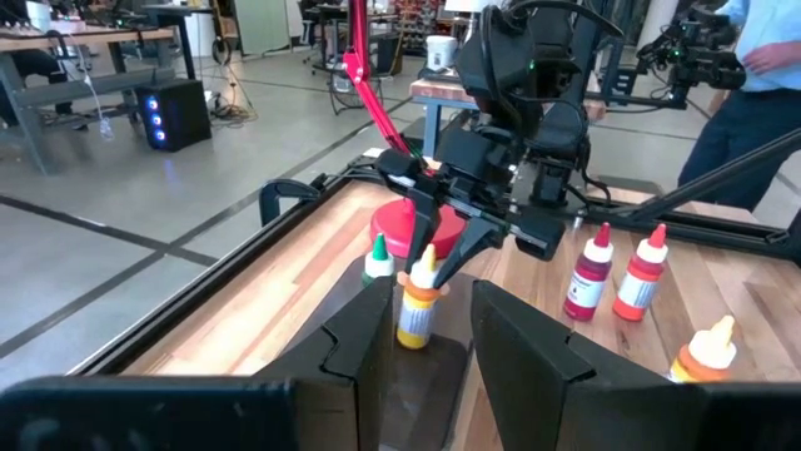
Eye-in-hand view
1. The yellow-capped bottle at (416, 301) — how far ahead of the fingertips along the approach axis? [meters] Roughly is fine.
0.25 m.
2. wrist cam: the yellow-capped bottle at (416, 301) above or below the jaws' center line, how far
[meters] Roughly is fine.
Down 0.14 m.
